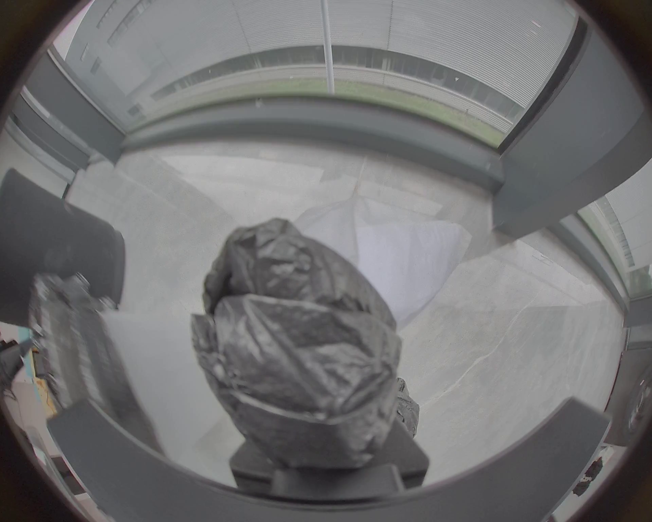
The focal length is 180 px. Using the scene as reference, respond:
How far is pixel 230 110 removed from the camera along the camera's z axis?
30.8cm

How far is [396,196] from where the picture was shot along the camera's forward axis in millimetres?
271

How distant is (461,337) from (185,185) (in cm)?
62.1

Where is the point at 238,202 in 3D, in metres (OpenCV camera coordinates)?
(-0.161, -0.110, 0.297)

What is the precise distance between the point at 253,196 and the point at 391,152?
26.5 cm

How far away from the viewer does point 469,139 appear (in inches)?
9.14

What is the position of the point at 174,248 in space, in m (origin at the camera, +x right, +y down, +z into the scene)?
(-0.309, -0.028, 0.293)

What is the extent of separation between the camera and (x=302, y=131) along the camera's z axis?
299 mm

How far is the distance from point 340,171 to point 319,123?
104 mm

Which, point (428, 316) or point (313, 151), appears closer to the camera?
point (428, 316)

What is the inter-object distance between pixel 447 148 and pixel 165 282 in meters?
0.583

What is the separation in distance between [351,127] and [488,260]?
32.8 cm

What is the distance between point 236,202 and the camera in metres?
0.298

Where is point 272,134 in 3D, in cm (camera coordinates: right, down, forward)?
(-11.4, -27.7, 32.4)

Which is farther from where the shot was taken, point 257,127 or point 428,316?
point 257,127

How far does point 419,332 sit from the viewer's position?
22.6 centimetres

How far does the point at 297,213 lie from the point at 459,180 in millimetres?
310

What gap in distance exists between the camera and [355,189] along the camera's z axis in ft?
0.919

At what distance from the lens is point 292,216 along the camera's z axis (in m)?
0.287

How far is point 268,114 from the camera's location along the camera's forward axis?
286 mm

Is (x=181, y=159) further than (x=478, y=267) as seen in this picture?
Yes
